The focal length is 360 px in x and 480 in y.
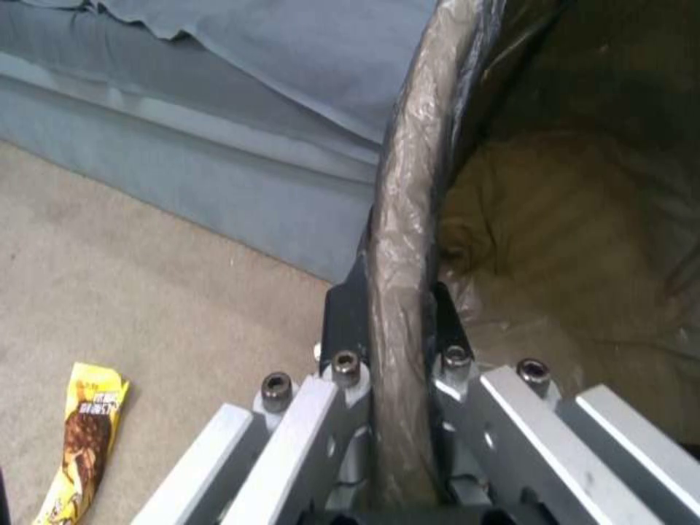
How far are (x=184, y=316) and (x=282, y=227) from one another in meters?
0.201

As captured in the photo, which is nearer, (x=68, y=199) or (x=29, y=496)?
(x=29, y=496)

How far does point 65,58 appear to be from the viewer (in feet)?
1.973

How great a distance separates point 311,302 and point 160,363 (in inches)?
9.69

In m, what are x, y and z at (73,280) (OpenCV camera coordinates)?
(-0.506, 0.016, 0.650)

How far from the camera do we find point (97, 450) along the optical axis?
449 mm

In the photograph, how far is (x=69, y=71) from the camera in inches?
24.06

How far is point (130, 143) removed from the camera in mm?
679

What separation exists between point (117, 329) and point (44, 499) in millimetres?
210

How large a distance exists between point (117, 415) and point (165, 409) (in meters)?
0.061

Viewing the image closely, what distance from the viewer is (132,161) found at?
0.707 metres

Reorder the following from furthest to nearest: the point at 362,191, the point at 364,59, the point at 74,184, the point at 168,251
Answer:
the point at 74,184 > the point at 168,251 > the point at 362,191 > the point at 364,59

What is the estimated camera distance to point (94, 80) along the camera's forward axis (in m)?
0.603

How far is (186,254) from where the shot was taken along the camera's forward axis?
2.245 feet

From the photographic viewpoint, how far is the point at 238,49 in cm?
44.1

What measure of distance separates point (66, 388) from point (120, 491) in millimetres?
172

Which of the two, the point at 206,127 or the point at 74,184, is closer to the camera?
the point at 206,127

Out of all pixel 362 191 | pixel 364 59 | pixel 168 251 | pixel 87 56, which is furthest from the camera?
pixel 168 251

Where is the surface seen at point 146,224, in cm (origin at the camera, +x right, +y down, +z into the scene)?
(-42.3, -6.9, 74.0)

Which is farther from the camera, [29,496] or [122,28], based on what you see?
[122,28]

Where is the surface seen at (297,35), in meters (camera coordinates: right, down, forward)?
(-0.063, -0.210, 0.429)

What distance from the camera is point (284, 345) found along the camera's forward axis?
0.566 meters

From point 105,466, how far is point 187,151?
1.224 feet
